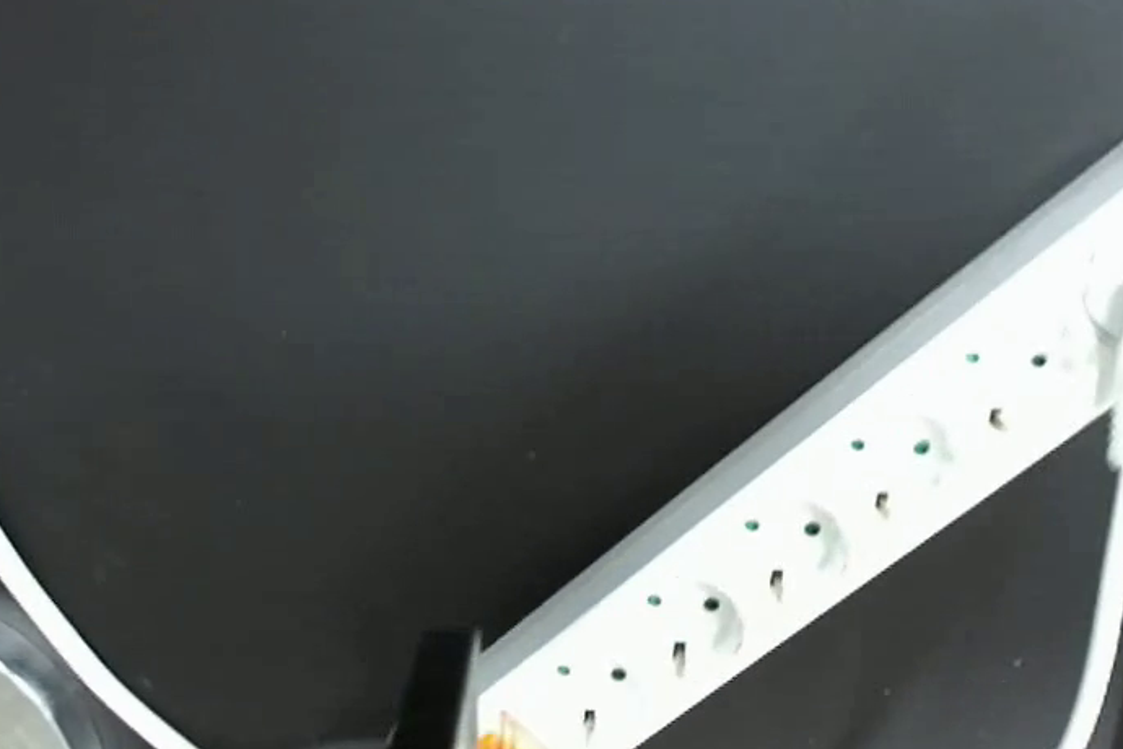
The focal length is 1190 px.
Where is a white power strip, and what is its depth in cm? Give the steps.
Position in the image: (975, 381)
Edge pixels: (789, 406), (897, 557)
Size in pixels = √((897 − 789)² + (557 − 406)²) = 186 px
Physical size ≈ 5.8 cm
Depth = focal length × physical size / size in pixels = 1190 × 5.8 / 186 = 37.1 cm
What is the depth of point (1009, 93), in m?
0.339
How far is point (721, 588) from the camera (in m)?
0.388
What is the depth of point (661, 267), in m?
0.369
